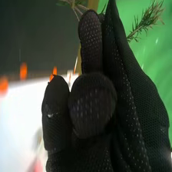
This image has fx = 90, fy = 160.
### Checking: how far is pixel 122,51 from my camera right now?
66 mm

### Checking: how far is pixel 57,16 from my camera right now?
206 mm

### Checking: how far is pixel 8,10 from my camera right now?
119 mm

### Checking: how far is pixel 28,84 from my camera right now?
177 mm

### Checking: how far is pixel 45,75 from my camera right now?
217 mm

